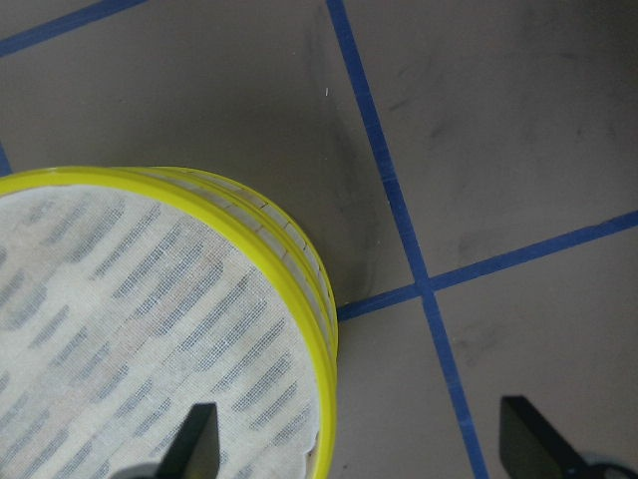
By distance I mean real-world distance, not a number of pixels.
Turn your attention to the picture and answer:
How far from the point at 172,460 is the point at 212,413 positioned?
1.03 inches

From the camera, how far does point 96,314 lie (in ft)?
0.770

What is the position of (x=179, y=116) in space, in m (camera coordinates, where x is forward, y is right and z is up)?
(0.301, -0.095, 0.078)

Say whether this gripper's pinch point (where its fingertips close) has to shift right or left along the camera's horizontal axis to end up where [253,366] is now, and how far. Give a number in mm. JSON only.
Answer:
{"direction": "left", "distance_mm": 48}

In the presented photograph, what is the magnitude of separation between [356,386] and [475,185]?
0.161m

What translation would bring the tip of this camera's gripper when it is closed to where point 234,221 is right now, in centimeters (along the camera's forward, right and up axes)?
(3.5, -4.9, 6.7)

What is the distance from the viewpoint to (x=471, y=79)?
29.4cm

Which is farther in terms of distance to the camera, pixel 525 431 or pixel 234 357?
pixel 234 357

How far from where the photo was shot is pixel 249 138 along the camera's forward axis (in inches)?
11.88

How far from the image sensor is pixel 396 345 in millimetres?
320

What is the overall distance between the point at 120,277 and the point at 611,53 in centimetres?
32.1

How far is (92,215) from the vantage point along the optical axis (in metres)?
0.222

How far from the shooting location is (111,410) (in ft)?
0.793

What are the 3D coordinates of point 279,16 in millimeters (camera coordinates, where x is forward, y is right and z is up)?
(290, -29, 139)

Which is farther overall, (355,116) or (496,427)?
(496,427)

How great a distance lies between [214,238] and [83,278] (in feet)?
0.234

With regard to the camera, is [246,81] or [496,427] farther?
[496,427]

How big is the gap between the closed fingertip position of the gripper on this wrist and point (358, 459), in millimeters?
201

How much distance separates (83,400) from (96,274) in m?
0.069

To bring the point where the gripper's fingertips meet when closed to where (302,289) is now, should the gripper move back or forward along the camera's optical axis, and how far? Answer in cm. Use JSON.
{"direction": "forward", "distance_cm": 4.7}

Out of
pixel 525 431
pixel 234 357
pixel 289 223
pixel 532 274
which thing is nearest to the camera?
pixel 525 431

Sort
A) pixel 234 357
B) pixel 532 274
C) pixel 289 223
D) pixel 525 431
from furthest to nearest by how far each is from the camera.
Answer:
1. pixel 532 274
2. pixel 289 223
3. pixel 234 357
4. pixel 525 431

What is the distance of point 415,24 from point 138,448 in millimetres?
295

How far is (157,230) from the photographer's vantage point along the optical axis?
0.225 meters

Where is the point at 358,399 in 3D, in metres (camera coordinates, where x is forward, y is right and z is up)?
(0.326, 0.024, -0.115)

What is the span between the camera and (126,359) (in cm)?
23.7

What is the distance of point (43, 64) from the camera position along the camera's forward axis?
11.70 inches
